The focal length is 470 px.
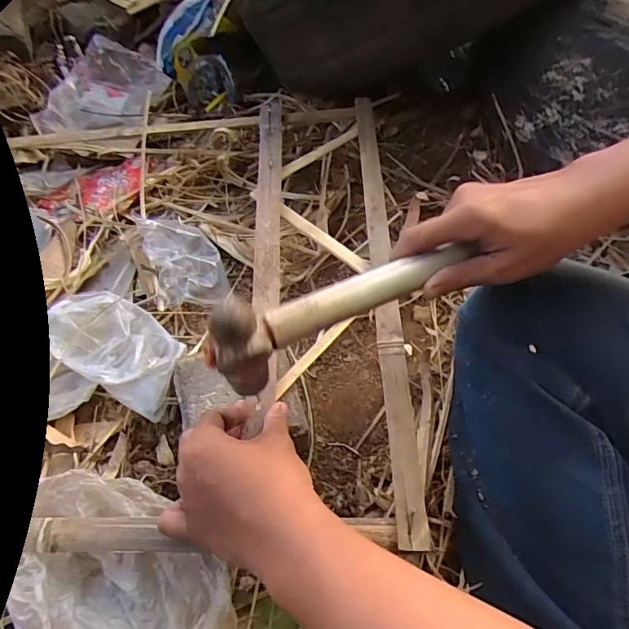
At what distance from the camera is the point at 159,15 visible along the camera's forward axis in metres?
0.809

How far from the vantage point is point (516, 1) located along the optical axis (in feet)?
1.621

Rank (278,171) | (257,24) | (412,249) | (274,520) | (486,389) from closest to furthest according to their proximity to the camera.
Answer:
1. (274,520)
2. (412,249)
3. (486,389)
4. (278,171)
5. (257,24)

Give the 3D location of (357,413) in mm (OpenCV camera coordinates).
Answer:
(40, 93, 442)

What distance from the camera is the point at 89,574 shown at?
0.353 m

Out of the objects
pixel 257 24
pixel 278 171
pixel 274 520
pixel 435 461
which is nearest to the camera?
pixel 274 520

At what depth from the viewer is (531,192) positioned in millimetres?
310

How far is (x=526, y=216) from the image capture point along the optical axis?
300 millimetres

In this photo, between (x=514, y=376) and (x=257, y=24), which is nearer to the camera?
(x=514, y=376)

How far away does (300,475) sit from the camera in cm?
29.4

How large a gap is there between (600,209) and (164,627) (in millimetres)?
406

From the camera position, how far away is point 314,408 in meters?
0.445

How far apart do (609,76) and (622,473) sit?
0.387m

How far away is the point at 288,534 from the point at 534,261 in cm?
22.5

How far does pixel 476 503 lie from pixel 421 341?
17.3 cm

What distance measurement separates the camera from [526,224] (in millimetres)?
300

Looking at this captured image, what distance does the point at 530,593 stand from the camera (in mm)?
325

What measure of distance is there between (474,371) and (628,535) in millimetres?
140

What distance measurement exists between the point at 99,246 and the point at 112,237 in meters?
0.020

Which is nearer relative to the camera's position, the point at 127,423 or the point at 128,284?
the point at 127,423

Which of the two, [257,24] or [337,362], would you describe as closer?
[337,362]

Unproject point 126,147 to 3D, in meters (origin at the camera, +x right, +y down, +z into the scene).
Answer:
(-0.258, -0.230, 0.645)

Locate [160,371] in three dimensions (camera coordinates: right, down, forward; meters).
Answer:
(-0.140, 0.052, 0.427)
